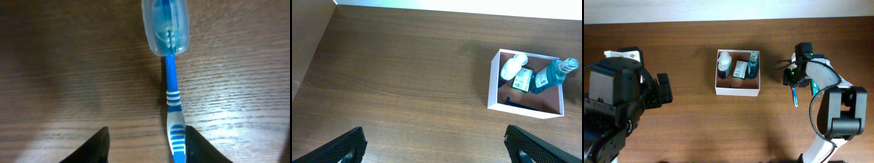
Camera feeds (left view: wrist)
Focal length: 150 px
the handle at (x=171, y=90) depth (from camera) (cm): 10
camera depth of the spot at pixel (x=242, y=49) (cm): 10
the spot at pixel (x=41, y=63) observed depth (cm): 11
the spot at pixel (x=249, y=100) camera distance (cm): 11
